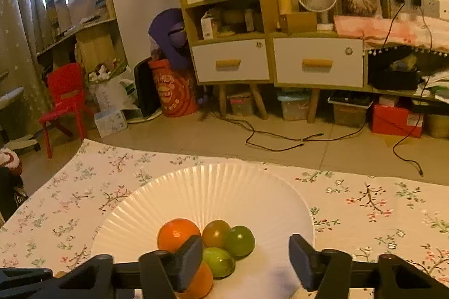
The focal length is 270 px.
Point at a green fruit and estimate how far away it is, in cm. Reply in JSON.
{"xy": [218, 260], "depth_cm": 21.5}
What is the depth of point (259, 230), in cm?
25.2
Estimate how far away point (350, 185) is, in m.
0.301
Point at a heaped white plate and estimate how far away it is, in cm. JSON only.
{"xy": [244, 194], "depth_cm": 28.2}
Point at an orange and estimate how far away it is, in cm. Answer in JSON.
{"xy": [175, 232], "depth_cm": 23.0}
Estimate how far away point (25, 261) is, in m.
0.269
